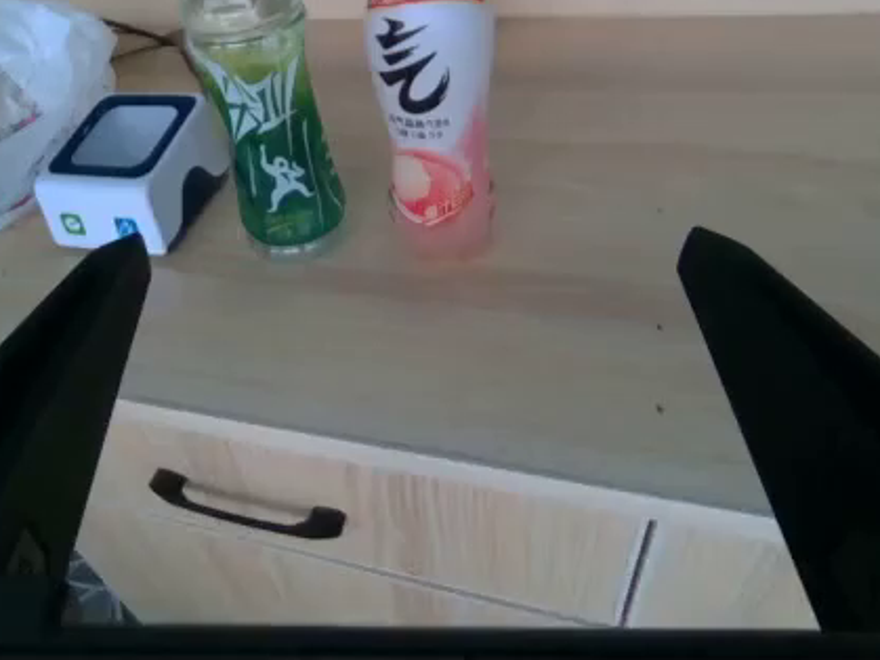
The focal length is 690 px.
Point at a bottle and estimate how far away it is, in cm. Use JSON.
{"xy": [242, 11], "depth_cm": 34.5}
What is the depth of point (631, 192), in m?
0.466
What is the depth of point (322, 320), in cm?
42.3
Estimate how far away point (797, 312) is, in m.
0.096
